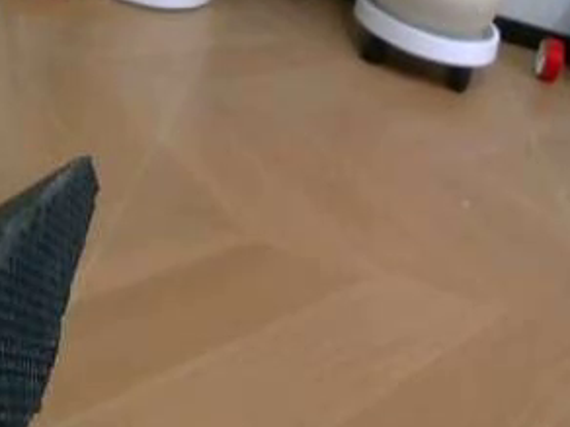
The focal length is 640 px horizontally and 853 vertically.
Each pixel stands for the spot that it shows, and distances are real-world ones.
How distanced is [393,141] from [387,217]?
27.3cm

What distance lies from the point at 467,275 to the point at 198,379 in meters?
0.485

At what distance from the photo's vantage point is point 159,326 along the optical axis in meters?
0.804

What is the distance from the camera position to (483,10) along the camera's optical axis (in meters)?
1.547

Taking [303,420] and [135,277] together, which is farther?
[135,277]

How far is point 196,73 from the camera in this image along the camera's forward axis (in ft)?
4.551

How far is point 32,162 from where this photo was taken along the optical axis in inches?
39.43

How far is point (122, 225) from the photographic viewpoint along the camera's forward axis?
37.03 inches

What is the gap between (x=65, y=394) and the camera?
700mm

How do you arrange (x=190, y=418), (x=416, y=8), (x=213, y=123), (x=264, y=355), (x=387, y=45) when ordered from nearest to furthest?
(x=190, y=418)
(x=264, y=355)
(x=213, y=123)
(x=416, y=8)
(x=387, y=45)

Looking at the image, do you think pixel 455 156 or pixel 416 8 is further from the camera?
pixel 416 8

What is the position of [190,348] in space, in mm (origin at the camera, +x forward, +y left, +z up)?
(789, 115, -124)

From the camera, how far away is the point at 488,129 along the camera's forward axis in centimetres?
148.0

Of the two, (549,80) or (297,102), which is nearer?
(297,102)

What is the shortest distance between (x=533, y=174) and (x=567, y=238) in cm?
20.9

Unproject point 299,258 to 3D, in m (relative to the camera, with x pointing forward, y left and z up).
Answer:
(0.968, -0.024, -0.050)

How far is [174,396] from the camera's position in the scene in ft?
2.396

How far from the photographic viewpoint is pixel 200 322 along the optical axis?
822 millimetres

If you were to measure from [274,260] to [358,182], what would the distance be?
11.40 inches

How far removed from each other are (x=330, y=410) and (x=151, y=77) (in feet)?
2.522

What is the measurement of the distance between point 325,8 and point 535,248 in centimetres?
99.6

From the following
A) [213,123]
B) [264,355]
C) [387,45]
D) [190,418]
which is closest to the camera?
[190,418]

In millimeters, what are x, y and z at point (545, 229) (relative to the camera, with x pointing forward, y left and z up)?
(1183, -495, -22)
